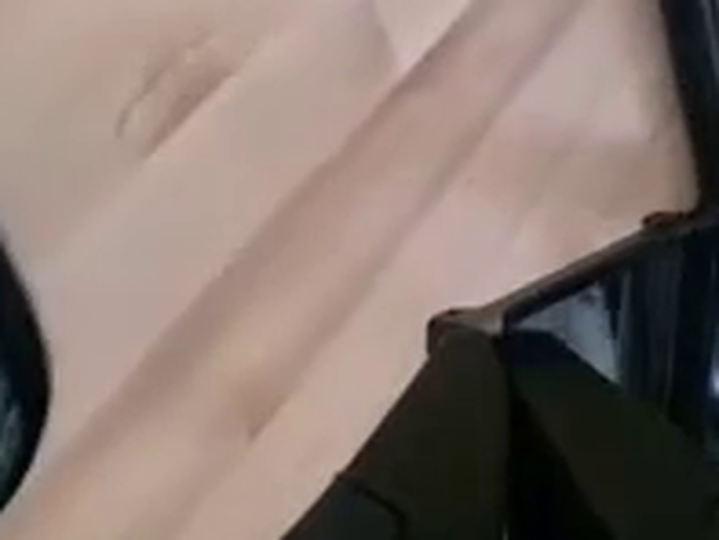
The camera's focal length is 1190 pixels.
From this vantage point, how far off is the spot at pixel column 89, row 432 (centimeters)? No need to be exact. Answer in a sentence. The spot at pixel column 89, row 432 is at a depth of 29 cm.
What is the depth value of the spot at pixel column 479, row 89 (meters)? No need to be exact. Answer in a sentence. In camera coordinates, the spot at pixel column 479, row 89 has a depth of 0.40 m.
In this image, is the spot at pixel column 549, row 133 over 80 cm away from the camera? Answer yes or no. no
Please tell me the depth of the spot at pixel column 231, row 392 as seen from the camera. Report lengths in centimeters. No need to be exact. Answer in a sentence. The camera is separated from the spot at pixel column 231, row 392 by 33 cm.
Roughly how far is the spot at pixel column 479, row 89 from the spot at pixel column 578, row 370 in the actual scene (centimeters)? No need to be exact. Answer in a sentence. The spot at pixel column 479, row 89 and the spot at pixel column 578, row 370 sit about 31 cm from each other.
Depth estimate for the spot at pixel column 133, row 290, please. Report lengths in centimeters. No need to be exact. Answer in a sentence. In this image, the depth of the spot at pixel column 133, row 290 is roughly 29 cm.
